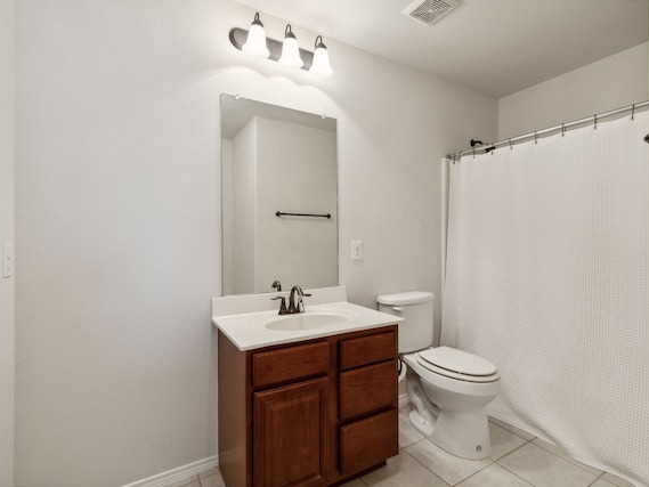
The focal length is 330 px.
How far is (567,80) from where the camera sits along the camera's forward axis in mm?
2389

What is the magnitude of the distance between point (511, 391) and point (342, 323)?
131 centimetres

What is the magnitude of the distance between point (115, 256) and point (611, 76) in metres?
3.19

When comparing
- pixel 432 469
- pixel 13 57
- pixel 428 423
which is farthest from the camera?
pixel 428 423

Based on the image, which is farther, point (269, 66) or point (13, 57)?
point (269, 66)

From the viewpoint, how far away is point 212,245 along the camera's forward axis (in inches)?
66.3

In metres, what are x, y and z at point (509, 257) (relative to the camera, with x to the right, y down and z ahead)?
(1.23, 0.09, 2.12)

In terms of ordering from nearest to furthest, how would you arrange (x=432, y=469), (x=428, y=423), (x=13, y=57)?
(x=13, y=57) < (x=432, y=469) < (x=428, y=423)

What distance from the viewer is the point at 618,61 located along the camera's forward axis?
212 centimetres

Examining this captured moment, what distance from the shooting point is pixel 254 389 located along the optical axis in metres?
1.29

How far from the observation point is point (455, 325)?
244cm

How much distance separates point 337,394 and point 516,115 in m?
2.68

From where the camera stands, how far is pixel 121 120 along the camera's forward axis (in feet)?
4.91

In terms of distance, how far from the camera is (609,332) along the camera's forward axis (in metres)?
1.65

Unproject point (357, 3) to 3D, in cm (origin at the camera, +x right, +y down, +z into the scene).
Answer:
(18, -126, 172)

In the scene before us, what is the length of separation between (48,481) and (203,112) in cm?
174

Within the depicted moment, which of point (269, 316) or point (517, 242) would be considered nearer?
point (269, 316)

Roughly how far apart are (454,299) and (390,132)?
1.32 m

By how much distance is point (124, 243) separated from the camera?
4.93 feet

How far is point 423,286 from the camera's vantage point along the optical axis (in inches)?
95.3

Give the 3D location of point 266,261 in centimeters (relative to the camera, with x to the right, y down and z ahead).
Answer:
(-32, 10, 184)

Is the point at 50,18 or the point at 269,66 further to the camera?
the point at 269,66

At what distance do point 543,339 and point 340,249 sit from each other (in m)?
1.34
